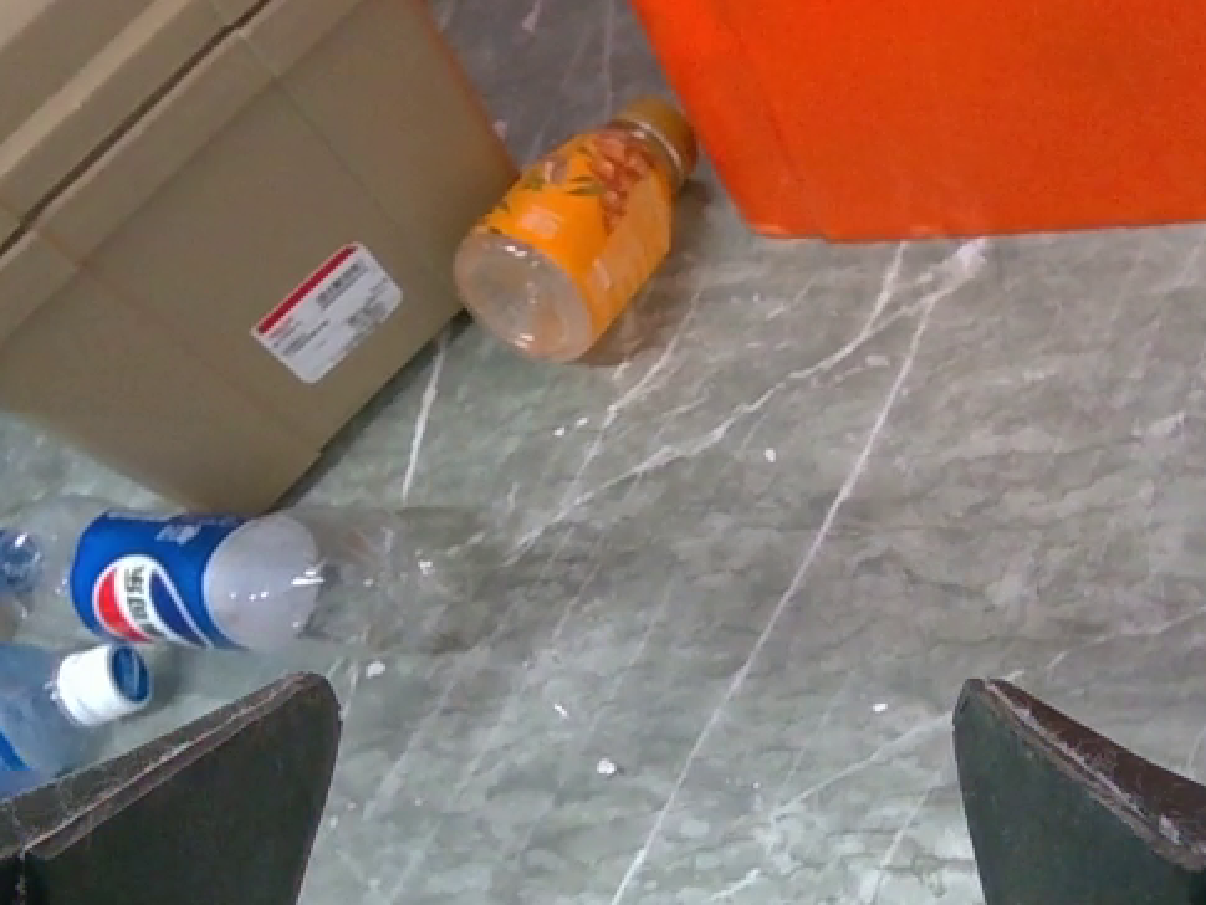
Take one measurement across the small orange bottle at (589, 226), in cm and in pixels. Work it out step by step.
True size ≈ 6.3 cm
Opposite edges: (525, 169), (648, 278)
Size in pixels = √((648 − 525)² + (278 − 169)²) = 164 px
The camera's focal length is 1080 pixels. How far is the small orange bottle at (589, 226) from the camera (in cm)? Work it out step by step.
Distance = focal length × true size ÷ size in pixels = 1080 × 6.3 ÷ 164 = 41.5 cm
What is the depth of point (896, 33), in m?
0.34
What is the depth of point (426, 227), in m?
0.44
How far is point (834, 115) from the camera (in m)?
0.37
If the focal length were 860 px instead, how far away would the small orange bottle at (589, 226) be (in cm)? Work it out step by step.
Distance = focal length × true size ÷ size in pixels = 860 × 6.3 ÷ 164 = 33.0 cm
